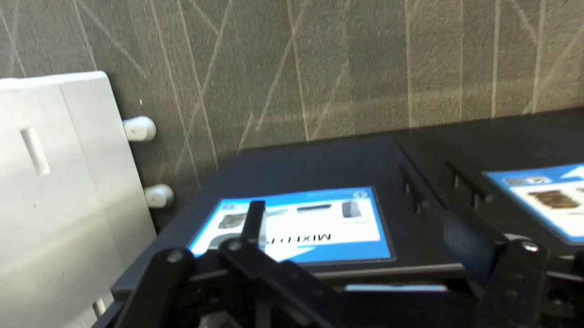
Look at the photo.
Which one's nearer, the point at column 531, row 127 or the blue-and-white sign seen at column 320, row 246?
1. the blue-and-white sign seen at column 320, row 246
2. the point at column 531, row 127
1. the blue-and-white sign seen at column 320, row 246
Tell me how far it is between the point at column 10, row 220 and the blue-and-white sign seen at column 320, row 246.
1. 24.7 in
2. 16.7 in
1. 24.7 in
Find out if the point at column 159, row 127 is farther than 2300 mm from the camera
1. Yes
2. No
2. No
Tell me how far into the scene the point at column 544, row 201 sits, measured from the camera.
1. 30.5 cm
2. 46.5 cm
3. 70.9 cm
2. 46.5 cm
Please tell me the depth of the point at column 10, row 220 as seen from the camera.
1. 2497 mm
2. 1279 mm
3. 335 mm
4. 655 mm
4. 655 mm
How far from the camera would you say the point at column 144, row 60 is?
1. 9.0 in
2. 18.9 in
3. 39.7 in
3. 39.7 in
